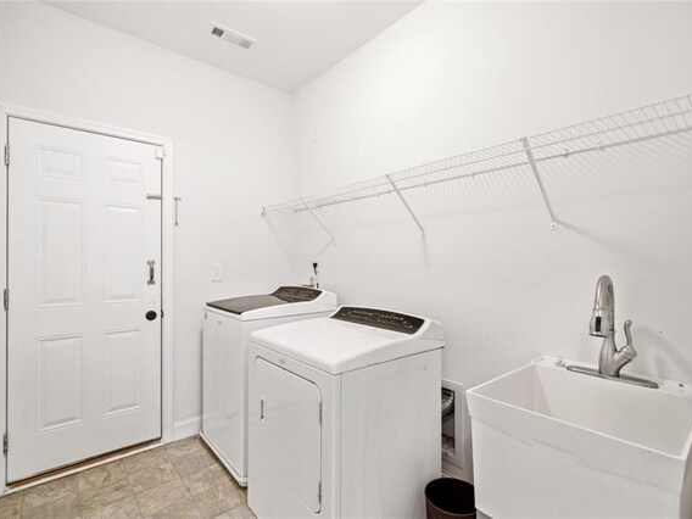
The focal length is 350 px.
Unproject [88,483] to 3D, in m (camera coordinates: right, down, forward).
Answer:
(-1.53, 1.33, 2.13)

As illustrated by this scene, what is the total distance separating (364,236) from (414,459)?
1.42 meters

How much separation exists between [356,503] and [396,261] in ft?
4.34

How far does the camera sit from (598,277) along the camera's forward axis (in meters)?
1.39

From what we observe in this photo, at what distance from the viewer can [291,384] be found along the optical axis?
61.9 inches

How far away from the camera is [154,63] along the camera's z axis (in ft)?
8.46

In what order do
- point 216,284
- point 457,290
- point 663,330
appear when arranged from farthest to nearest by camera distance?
point 216,284 → point 457,290 → point 663,330

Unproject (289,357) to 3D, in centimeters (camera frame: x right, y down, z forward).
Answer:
(-25, 45, 159)

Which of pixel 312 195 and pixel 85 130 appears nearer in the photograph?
pixel 85 130

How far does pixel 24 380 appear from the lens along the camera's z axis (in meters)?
2.12

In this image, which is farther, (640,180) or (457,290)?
(457,290)

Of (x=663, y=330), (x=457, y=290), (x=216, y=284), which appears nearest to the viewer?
(x=663, y=330)

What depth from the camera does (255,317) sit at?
2148mm

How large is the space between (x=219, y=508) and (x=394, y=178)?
213cm

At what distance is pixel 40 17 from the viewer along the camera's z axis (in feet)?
7.13

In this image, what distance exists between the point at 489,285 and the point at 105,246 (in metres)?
2.42

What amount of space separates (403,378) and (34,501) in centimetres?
217

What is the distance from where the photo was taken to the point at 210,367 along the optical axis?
8.24ft

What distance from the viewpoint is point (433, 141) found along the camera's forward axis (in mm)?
2037

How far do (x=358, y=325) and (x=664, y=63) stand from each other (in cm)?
171

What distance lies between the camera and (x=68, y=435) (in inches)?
88.8

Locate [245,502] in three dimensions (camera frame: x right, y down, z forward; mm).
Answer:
(-557, 1354, 1965)
